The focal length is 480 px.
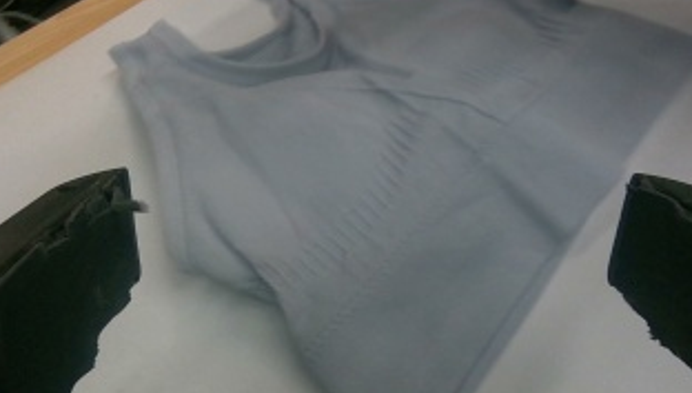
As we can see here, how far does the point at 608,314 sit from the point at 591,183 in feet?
0.236

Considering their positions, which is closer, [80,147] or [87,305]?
[87,305]

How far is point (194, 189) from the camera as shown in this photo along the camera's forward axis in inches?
10.78

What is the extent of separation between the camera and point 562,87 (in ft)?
0.939

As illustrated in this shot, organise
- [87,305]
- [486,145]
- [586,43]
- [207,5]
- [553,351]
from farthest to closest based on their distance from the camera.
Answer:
[207,5], [586,43], [486,145], [553,351], [87,305]

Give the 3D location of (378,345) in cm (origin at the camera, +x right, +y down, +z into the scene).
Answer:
(1.4, 6.7, 22.1)

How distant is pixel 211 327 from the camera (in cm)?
23.4

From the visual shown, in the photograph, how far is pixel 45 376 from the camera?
0.065 m

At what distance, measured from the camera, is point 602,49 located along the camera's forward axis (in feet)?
0.996

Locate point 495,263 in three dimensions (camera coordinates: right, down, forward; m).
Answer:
(0.072, 0.032, 0.238)

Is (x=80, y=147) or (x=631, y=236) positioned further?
(x=80, y=147)

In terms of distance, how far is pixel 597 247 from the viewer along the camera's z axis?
0.776ft

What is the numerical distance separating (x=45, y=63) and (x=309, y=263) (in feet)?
0.966

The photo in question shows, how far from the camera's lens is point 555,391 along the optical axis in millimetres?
203

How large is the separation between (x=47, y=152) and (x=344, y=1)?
0.236m

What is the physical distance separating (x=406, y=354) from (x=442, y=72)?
6.67 inches

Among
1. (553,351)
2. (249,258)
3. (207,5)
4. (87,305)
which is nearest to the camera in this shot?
(87,305)

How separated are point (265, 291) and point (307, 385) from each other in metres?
0.050

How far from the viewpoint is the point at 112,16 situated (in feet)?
1.441

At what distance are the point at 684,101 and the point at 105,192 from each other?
31.7 cm

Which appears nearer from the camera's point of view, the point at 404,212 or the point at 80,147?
the point at 404,212

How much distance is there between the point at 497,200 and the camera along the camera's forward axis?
257mm

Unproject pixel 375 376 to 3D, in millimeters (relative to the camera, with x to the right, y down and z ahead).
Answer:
(13, 78, 214)
